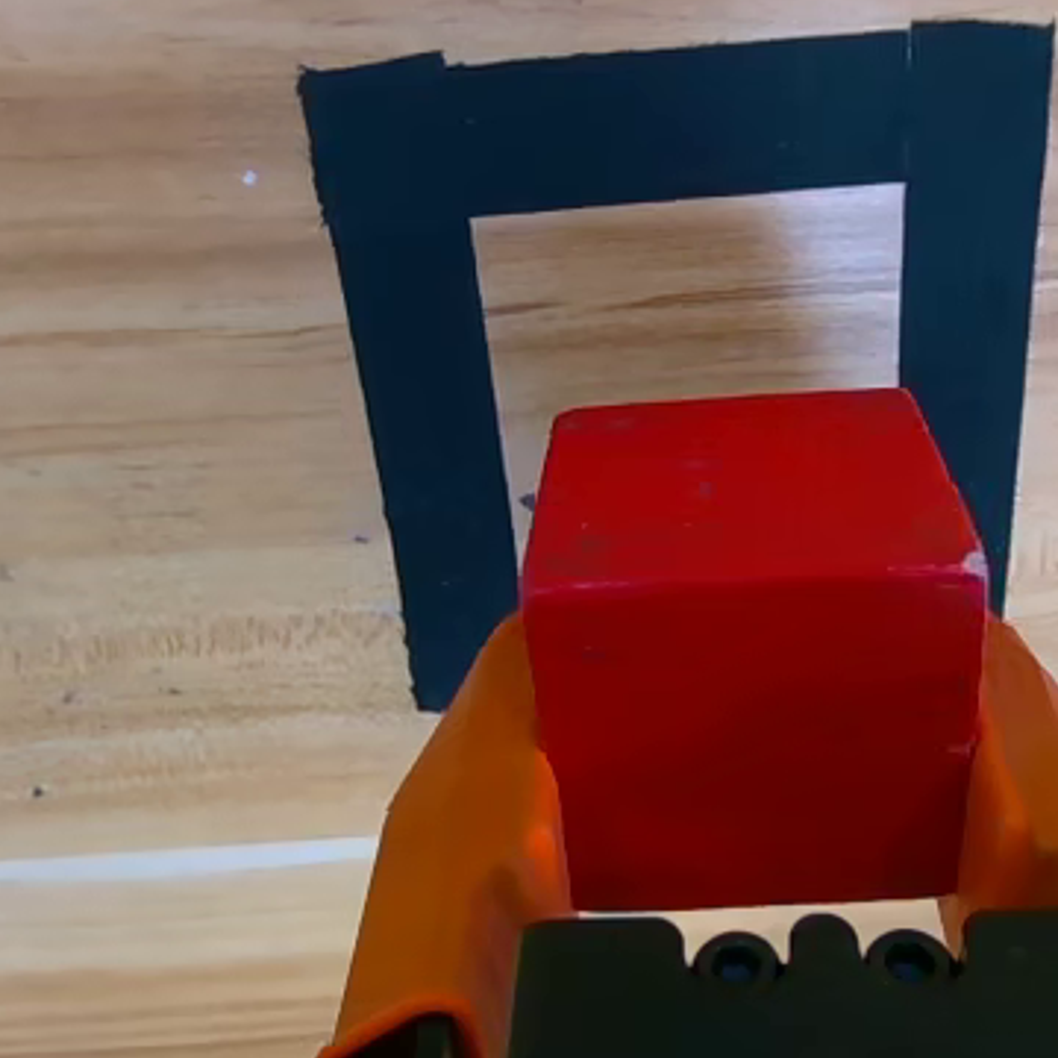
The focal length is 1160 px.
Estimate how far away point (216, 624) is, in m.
0.193
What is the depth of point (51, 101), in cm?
15.5
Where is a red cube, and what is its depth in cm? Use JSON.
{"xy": [756, 583], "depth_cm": 10.3}
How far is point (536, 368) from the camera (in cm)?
17.5
